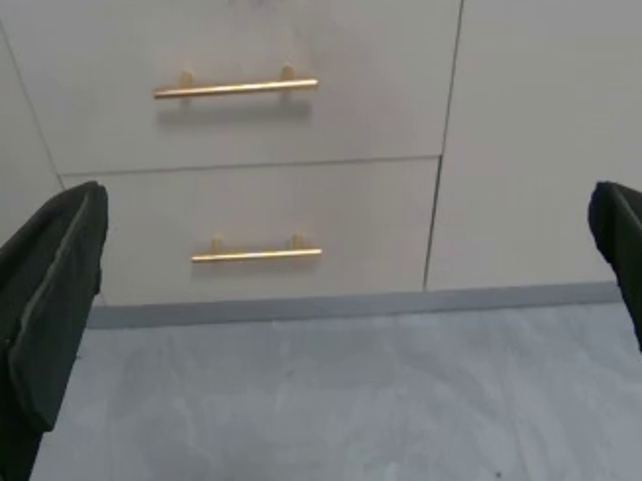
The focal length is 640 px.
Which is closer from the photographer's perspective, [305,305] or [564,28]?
[564,28]

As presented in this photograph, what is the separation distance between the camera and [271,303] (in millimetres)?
878

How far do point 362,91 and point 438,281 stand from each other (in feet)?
1.112

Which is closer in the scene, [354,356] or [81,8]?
[81,8]

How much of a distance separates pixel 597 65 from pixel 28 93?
0.565 meters

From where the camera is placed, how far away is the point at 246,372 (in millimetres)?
807

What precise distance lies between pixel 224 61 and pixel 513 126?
0.314 meters

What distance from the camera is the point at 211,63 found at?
606 millimetres

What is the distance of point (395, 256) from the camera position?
2.743 feet

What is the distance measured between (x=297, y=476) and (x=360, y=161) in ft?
1.163

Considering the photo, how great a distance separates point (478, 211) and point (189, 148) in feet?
1.152

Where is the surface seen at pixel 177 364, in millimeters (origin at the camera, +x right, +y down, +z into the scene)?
(-182, 156, 817)

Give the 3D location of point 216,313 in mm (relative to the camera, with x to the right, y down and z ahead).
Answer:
(-141, 98, 872)

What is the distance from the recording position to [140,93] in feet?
2.049

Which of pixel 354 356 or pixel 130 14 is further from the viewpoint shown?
pixel 354 356

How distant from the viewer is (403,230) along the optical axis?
0.799 metres

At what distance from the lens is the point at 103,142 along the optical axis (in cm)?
66.6

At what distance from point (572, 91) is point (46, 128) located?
1.781 ft

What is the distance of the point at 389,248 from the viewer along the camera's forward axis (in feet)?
2.693

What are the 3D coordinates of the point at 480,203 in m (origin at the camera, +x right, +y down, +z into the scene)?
(0.190, -0.045, 0.774)

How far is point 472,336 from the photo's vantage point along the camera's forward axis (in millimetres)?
835
